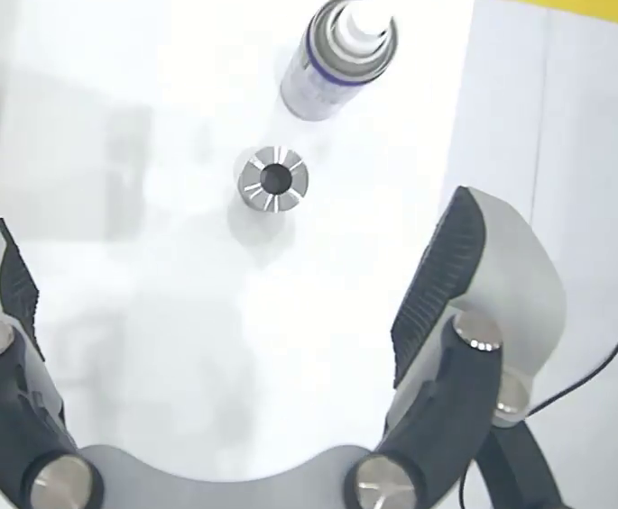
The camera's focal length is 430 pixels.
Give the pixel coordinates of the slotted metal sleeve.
<272, 179>

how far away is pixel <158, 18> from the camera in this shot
26.8 cm.

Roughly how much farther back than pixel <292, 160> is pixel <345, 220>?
5.5 cm.

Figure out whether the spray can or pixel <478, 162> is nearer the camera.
The spray can.

